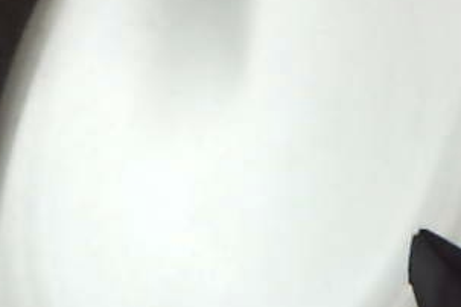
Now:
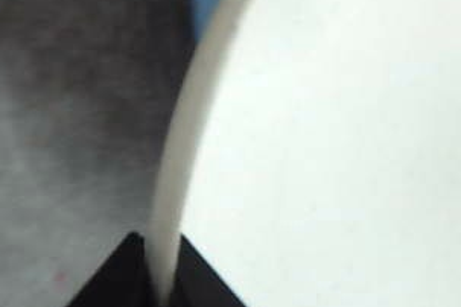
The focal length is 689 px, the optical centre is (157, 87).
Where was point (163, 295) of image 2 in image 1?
on the gripper
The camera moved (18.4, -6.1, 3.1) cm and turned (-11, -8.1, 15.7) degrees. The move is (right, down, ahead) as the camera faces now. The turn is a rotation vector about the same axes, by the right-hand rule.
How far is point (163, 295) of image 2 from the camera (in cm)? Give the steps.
In image 1: it moves with the camera, so can't triangulate
Depth by eye: about 10.4 cm
